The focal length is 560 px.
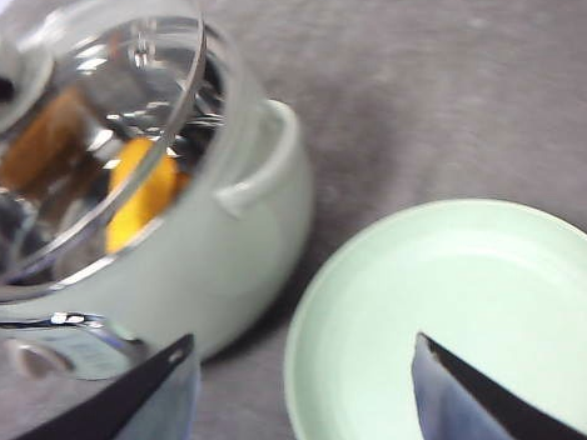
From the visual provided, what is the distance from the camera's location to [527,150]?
39.0cm

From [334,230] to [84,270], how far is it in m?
0.188

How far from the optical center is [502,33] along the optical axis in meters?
0.465

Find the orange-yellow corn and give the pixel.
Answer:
[139,193]

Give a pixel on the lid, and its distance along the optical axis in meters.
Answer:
(59, 129), 0.427 meters

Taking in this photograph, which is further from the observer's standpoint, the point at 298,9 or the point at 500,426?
the point at 298,9

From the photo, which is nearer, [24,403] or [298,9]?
[24,403]

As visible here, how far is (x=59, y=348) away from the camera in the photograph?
0.332 metres

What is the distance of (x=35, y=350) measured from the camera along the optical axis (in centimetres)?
32.9

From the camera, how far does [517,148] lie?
39.5cm

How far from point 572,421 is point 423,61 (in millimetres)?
314

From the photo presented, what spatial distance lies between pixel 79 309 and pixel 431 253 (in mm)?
215

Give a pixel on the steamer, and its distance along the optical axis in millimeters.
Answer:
(247, 253), 343 millimeters

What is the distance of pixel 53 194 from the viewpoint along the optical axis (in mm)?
439

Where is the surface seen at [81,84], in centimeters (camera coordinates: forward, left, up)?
(41.8, 15.3, 9.8)

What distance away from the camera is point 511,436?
84mm

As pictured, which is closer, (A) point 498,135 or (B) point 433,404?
(B) point 433,404

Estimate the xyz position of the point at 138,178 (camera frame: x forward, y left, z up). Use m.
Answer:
(0.309, 0.084, 0.023)

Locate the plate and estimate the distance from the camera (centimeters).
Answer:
(486, 341), 32.2 centimeters

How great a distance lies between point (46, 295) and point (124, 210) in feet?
0.347

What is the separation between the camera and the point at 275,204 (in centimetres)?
34.9
